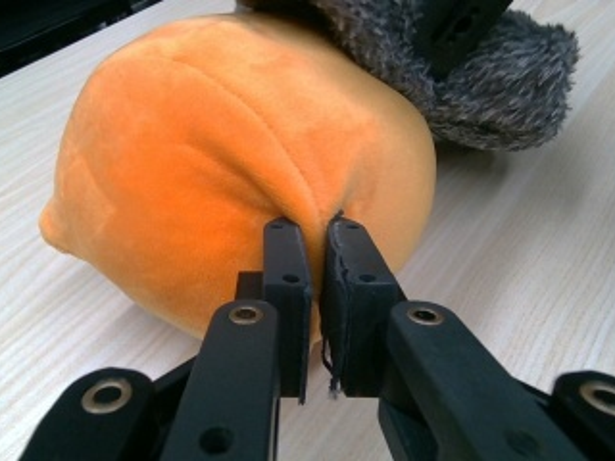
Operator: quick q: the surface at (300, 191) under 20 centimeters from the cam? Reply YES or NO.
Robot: YES
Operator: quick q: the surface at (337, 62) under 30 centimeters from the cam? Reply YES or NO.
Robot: YES
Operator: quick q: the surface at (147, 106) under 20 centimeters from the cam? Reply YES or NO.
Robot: YES
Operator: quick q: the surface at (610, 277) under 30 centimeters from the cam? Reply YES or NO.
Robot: YES
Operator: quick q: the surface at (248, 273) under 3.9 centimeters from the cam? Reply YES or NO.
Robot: NO
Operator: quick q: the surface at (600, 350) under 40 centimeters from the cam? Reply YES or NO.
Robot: YES
